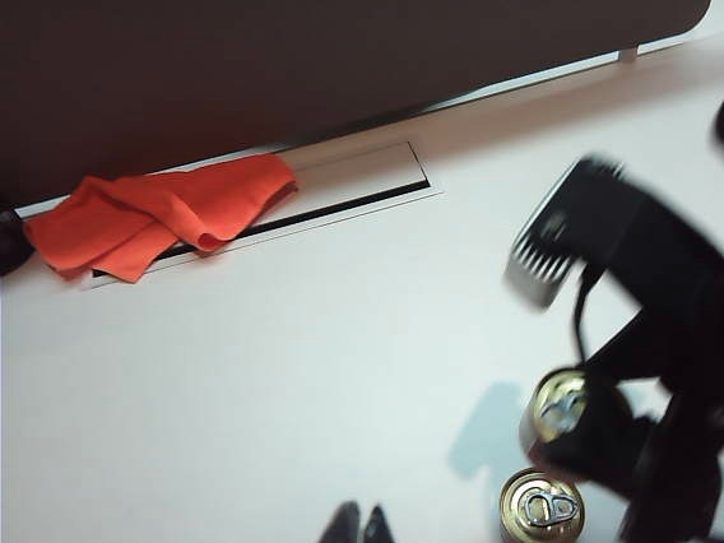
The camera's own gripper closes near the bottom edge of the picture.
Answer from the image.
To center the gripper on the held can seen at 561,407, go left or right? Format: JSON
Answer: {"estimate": "right"}
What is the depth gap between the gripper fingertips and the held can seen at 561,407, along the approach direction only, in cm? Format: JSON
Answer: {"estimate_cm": 17.1}
